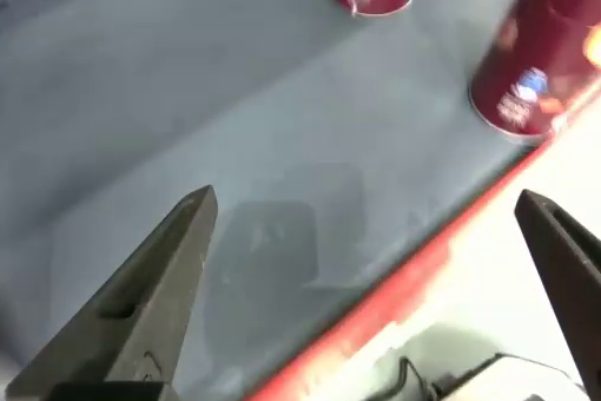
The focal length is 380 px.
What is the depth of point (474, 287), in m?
0.22
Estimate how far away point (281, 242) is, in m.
0.21
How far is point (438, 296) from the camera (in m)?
0.21
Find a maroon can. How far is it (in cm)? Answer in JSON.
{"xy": [535, 74], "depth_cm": 20.5}
